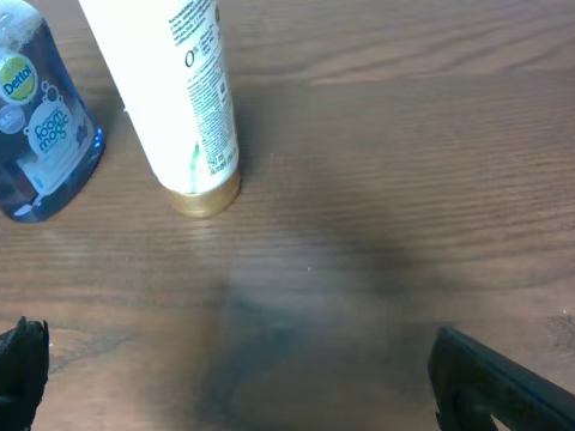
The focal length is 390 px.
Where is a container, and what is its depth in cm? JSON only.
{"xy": [159, 36], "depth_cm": 13.1}
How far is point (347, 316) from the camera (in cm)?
19.6
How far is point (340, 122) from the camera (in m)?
0.267
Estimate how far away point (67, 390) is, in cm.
18.5
